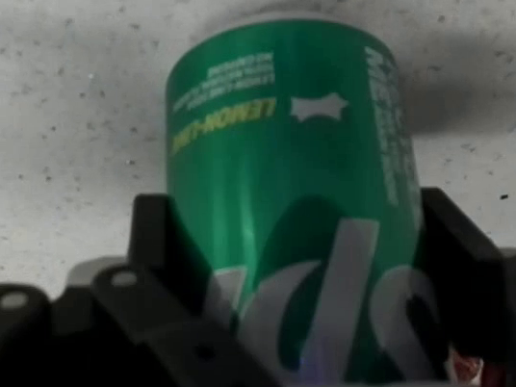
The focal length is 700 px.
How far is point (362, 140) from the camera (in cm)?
14.2
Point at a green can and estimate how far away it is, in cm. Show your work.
Position in the image: (291, 169)
Edge pixels: (177, 222), (418, 187)
Apparent size = sqrt((418 - 177)^2 + (222 - 187)^2) = 244 px
Real size ≈ 5.1 cm
Distance = focal length * real size / apparent size = 700 * 5.1 / 244 = 14.6 cm
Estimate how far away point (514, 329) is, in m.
0.10
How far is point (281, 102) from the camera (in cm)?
14.4
